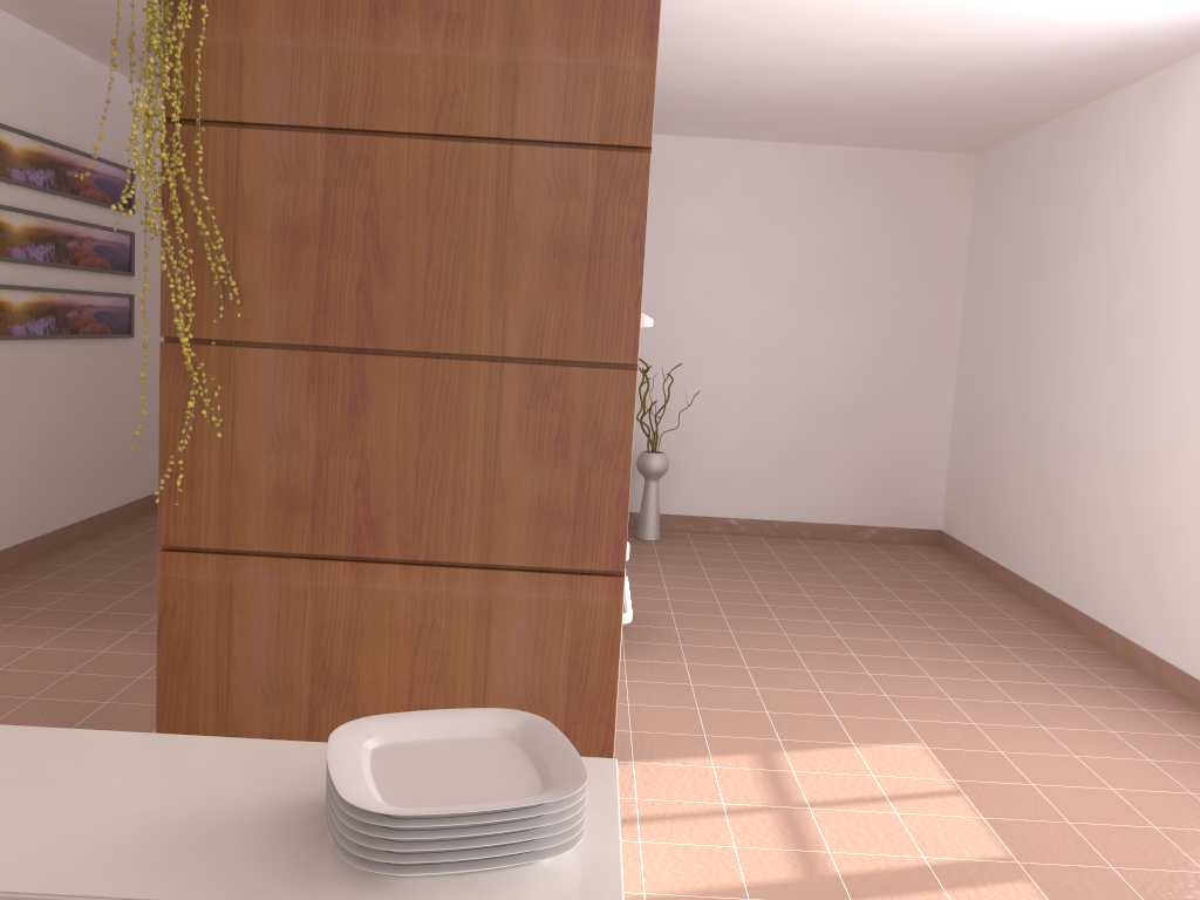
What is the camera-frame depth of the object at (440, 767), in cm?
95.7
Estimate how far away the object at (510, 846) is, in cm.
96.2
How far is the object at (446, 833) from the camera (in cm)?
96.1
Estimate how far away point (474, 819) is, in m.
0.95
